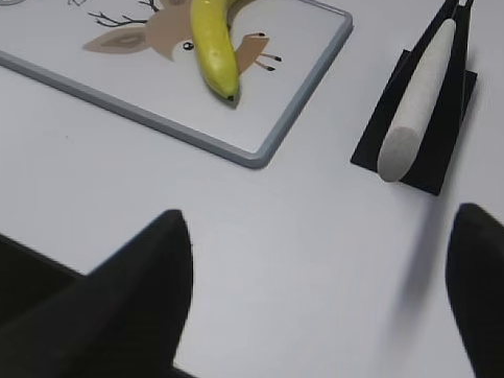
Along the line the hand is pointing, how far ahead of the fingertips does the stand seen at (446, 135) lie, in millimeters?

Around 310 millimeters to go.

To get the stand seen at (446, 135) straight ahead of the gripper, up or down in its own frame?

It's down in the gripper's frame.

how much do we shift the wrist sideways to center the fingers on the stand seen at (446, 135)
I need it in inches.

Something like 4.5 inches to the right.

